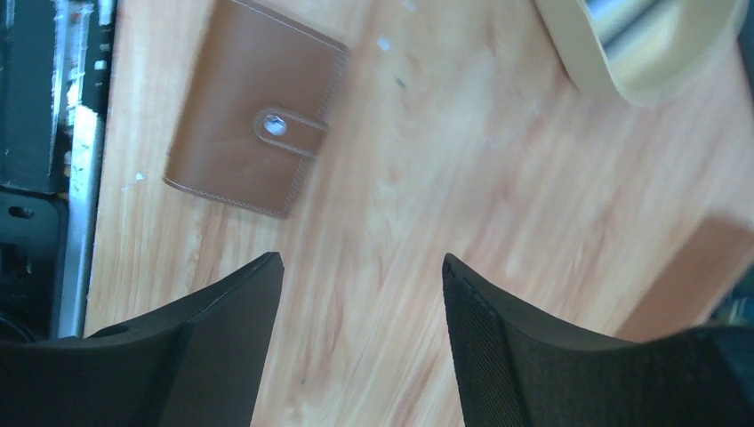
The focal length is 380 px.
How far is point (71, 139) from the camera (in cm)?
20.7
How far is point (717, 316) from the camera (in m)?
0.325
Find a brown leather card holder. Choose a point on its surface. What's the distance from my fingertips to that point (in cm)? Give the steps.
Where the fingertips would meet: pixel (358, 261), depth ≈ 14.9 cm
Brown leather card holder: pixel (270, 66), depth ≈ 19.8 cm
Ahead = object depth − fingertip depth = 19.8 − 14.9 = 4.9 cm
Right of the fingertips ≈ -4.7 cm
Down from the fingertips ≈ -9.5 cm
Total distance = √(ahead² + right² + down²) = √(4.9² + (-4.7)² + (-9.5)²) = 11.7 cm
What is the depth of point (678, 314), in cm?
33.8
